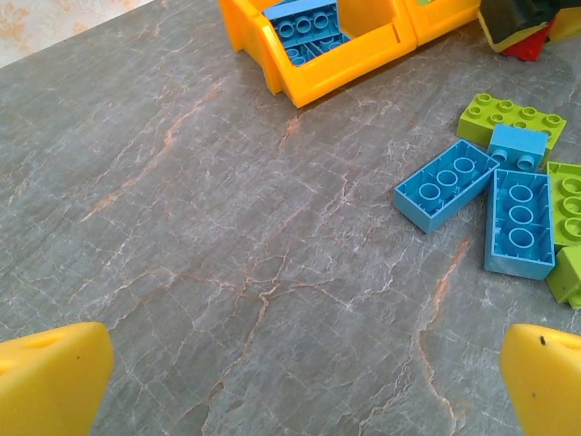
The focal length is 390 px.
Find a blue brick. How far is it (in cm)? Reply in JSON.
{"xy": [517, 148], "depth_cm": 24.7}
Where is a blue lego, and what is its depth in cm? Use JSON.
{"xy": [437, 191], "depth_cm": 25.1}
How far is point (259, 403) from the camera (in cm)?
21.1
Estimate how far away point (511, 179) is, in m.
0.246
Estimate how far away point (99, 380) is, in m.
0.090
